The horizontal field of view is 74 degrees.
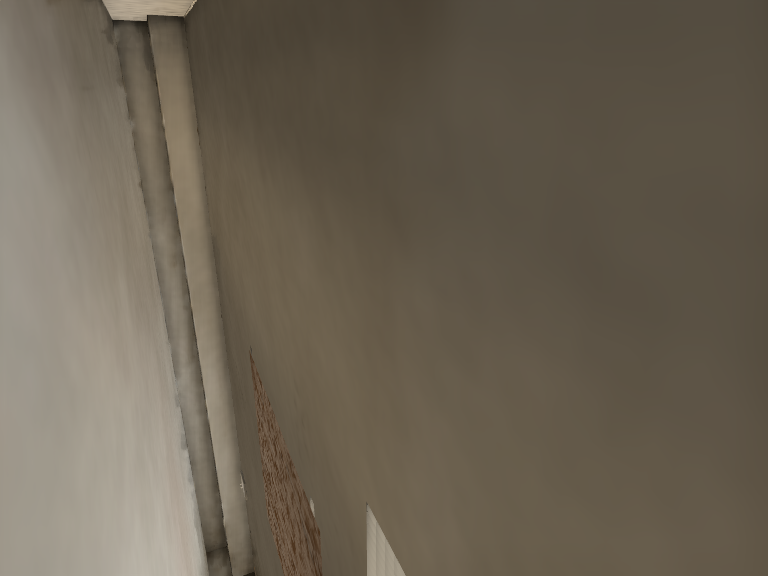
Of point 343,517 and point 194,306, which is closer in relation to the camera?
point 343,517

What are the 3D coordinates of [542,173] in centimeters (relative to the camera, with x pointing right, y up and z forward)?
(6.1, 4.4, 19.6)

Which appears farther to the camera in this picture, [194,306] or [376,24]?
[194,306]

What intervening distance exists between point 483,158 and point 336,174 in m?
0.215

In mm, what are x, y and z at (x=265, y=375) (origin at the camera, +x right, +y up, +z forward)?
(-238, -176, 1016)

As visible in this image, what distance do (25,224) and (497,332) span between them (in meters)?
0.237

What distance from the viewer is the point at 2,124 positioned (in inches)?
9.40

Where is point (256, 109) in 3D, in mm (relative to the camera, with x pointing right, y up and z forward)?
(-175, 246, 697)

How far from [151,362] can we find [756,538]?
95.8 cm

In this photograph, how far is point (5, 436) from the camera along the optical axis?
0.594 feet

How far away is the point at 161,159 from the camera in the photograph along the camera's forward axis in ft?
5.898

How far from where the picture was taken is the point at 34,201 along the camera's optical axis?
0.275 m

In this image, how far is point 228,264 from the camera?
4.495 ft

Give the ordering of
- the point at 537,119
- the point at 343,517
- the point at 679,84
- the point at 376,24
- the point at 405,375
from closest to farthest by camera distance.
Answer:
the point at 679,84 < the point at 537,119 < the point at 376,24 < the point at 405,375 < the point at 343,517

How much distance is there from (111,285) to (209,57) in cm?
73.8

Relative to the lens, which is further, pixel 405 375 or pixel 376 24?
pixel 405 375

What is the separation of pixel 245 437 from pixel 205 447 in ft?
2.271

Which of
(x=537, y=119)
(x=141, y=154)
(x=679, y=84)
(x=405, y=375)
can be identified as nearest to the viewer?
(x=679, y=84)

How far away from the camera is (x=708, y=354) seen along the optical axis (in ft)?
0.474

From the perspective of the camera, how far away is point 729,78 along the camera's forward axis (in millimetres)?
128

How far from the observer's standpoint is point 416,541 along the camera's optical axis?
0.379 meters

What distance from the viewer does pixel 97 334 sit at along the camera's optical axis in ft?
1.330

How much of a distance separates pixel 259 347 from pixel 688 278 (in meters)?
0.962
